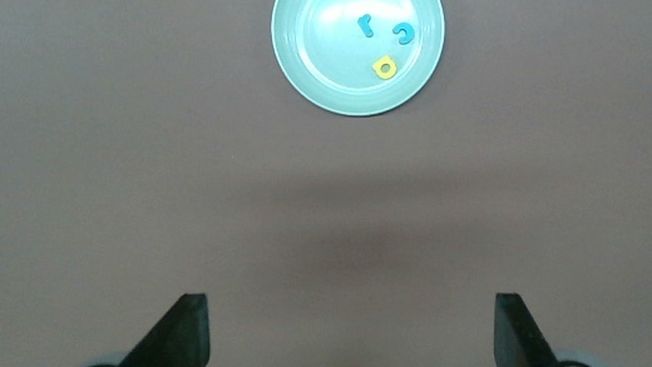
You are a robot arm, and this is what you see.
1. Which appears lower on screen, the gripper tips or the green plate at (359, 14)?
the gripper tips
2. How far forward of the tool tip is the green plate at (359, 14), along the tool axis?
about 42.0 cm
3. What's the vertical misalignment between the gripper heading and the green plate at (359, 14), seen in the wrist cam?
up by 15.1 cm
